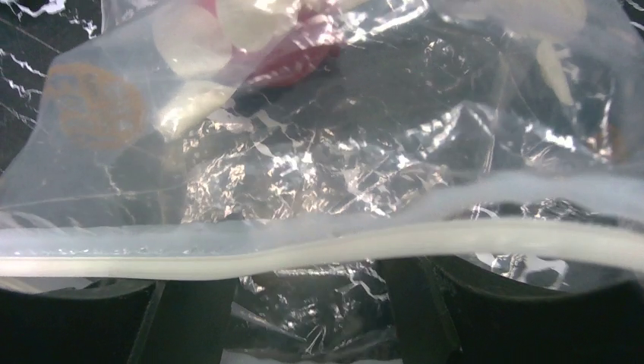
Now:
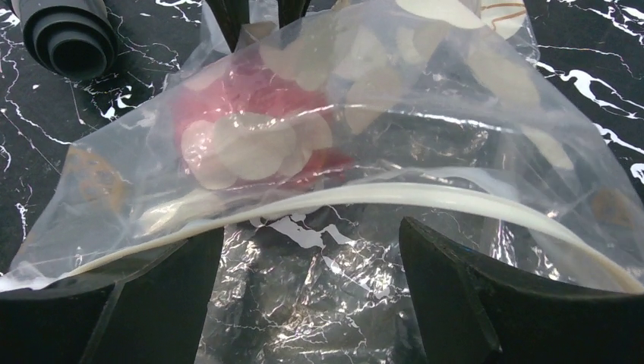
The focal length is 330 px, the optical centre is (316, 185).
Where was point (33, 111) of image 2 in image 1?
out of view
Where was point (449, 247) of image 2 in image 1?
on the gripper
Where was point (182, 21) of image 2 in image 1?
out of view
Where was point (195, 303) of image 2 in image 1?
on the gripper
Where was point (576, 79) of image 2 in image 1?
out of view
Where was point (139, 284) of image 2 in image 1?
on the gripper
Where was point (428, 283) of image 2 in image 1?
on the gripper
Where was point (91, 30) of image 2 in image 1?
out of view
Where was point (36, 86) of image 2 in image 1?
out of view
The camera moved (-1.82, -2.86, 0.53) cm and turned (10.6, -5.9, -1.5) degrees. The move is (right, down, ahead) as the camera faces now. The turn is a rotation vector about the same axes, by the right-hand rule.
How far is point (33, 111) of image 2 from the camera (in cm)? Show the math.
Match in image 1: out of view, so can't triangulate
Estimated depth ≈ 23.3 cm
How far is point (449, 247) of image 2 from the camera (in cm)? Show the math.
Match in image 1: it moves with the camera, so can't triangulate
Estimated depth ≈ 10.5 cm
